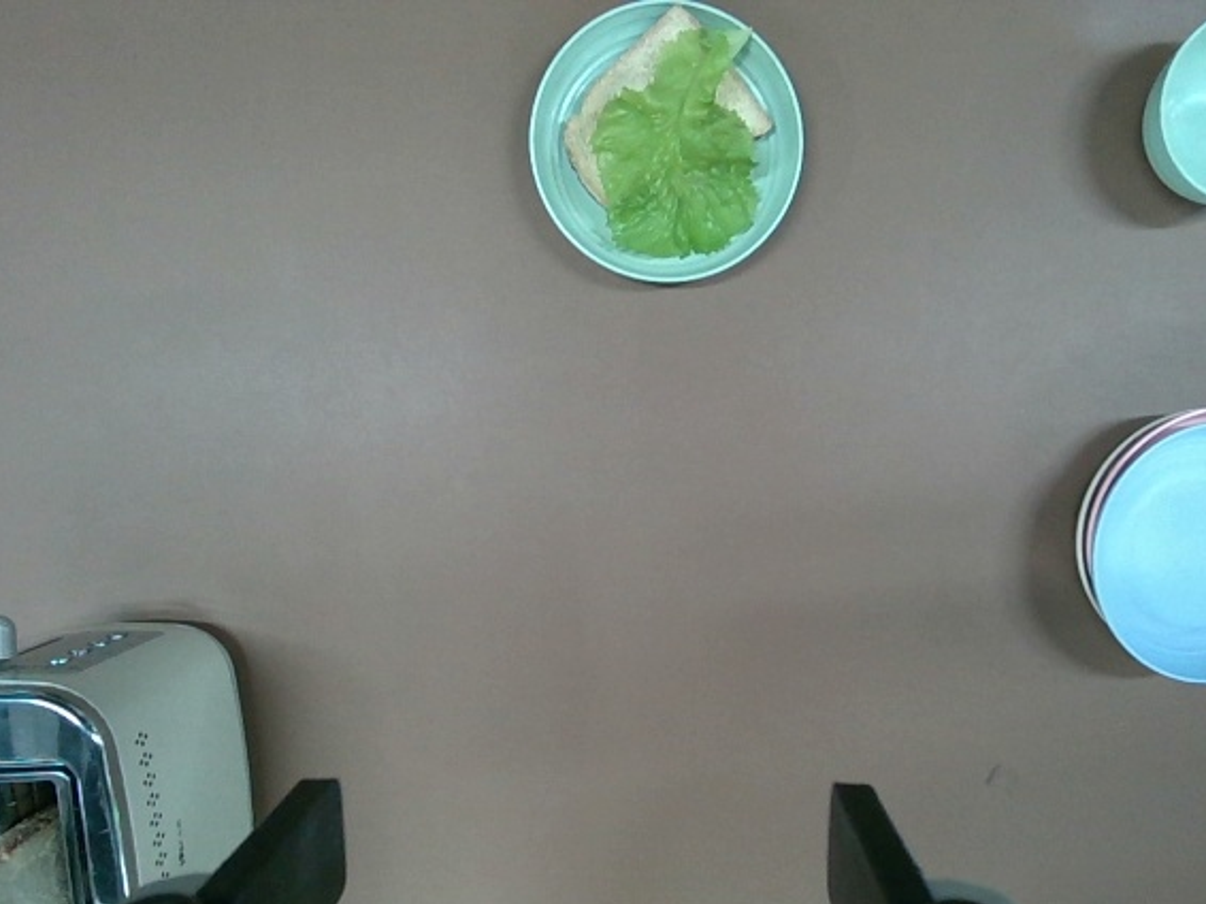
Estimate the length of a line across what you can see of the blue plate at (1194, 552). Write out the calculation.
Real size: about 21.3 cm
Edge pixels: (1194, 410), (1194, 683)
Apparent size = 683 - 410 = 273 px
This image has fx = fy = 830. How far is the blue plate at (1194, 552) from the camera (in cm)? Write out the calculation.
Distance = focal length * real size / apparent size = 830 * 21.3 / 273 = 64.8 cm
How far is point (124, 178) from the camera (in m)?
0.60
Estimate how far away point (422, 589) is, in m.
0.65
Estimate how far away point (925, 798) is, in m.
0.68
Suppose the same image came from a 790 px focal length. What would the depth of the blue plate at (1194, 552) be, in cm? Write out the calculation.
Distance = focal length * real size / apparent size = 790 * 21.3 / 273 = 61.6 cm
